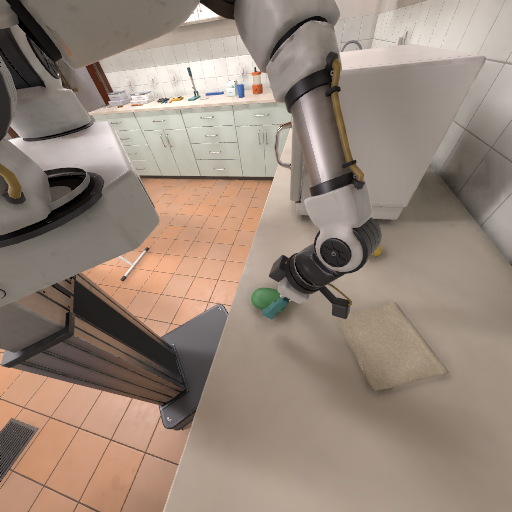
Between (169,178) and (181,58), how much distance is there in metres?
1.358

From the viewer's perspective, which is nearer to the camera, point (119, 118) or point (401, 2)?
point (401, 2)

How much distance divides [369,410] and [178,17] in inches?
20.79

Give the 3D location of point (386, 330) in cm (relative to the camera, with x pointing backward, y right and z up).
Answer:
(-37.1, 24.5, -14.0)

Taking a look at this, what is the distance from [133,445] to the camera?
37.35 inches

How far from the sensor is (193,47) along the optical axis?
85.51 inches

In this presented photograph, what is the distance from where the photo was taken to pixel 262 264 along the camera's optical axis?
51.1cm

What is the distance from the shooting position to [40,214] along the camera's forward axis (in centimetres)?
16.1

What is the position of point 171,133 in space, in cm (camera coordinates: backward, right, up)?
(-233.8, -100.1, 145.1)

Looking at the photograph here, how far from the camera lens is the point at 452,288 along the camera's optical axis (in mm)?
417

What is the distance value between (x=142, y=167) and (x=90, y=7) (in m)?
3.208

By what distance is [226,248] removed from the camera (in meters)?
1.798

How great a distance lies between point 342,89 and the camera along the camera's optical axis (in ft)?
1.237

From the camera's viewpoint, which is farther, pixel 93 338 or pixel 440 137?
pixel 93 338

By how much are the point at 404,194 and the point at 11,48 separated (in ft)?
2.587

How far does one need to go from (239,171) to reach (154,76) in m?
1.559

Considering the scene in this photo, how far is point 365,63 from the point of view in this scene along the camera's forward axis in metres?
0.388

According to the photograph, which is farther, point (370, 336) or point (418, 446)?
point (370, 336)

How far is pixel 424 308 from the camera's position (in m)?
0.394

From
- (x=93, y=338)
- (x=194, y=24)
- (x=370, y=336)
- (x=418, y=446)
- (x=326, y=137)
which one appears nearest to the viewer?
(x=326, y=137)

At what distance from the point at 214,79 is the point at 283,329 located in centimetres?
301.4

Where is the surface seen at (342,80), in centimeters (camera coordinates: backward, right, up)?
(-36.8, 16.1, 32.7)

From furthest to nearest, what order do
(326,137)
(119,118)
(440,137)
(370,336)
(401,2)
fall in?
(119,118)
(401,2)
(440,137)
(370,336)
(326,137)
